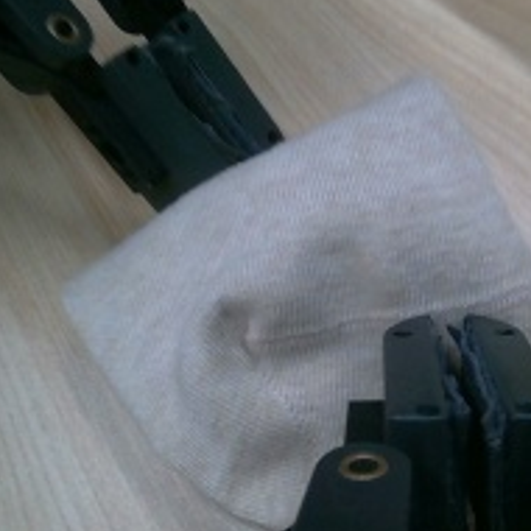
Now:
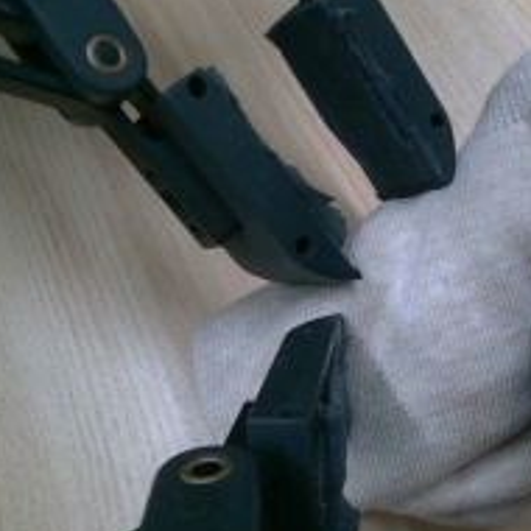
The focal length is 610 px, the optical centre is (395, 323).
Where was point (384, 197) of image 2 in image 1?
moved
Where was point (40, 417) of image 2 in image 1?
out of view
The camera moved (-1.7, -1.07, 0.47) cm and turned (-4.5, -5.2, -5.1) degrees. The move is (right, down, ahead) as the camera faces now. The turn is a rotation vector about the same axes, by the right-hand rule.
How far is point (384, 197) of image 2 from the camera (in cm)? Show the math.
Same point in image 1: it moved, so can't triangulate
Estimated depth ≈ 12.2 cm
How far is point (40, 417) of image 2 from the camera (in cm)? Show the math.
Same point in image 1: out of view, so can't triangulate
Estimated depth ≈ 13.3 cm
